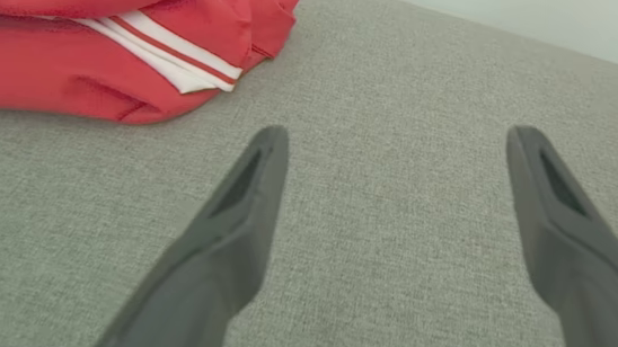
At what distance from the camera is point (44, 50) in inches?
10.36

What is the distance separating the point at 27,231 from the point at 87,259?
0.027 meters

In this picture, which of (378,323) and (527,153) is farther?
(378,323)

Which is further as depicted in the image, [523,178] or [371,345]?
[371,345]

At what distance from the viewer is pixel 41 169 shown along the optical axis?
0.832 ft

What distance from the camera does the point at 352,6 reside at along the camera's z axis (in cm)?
41.1

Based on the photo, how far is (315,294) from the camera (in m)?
0.227

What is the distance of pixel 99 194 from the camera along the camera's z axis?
247mm

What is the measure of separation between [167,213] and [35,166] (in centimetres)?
6.2

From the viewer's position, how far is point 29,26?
27.5 cm

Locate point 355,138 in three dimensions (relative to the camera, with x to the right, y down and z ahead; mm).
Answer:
(24, -18, 289)

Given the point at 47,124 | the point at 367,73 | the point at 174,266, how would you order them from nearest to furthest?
the point at 174,266, the point at 47,124, the point at 367,73

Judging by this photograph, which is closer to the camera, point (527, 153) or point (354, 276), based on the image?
point (527, 153)

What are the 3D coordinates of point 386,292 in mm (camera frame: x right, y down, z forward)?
(32, 48, 231)

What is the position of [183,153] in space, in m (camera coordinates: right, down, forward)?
(-0.057, -0.010, 0.267)

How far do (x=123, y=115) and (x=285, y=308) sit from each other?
4.65 inches

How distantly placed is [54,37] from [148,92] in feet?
0.173

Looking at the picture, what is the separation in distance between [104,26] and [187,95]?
0.054m

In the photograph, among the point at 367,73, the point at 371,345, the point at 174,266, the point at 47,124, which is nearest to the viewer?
the point at 174,266

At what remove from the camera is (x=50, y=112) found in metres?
0.261

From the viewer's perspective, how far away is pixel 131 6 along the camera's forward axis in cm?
26.8

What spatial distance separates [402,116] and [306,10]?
126mm

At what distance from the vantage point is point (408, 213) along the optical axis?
0.846 feet
